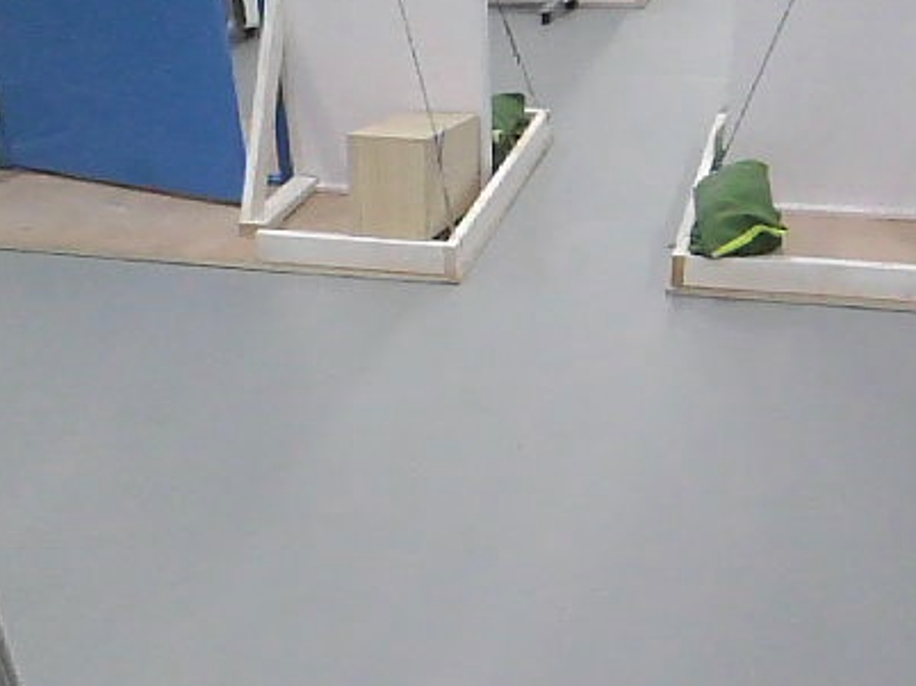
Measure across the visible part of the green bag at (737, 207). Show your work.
Physical span ≈ 16.9 cm
Endpoints: (696, 210), (773, 206)
Span in the image = √((773 − 696)² + (210 − 206)²) = 77 px
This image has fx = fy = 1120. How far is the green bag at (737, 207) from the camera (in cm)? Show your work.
Distance from the camera = focal length × physical span / span in the image = 1120 × 16.9 / 77 = 245.8 cm
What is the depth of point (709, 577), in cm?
172.1
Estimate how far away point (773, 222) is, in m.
2.493
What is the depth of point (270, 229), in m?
2.843
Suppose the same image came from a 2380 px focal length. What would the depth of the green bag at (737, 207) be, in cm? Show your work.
Distance from the camera = focal length × physical span / span in the image = 2380 × 16.9 / 77 = 522.4 cm
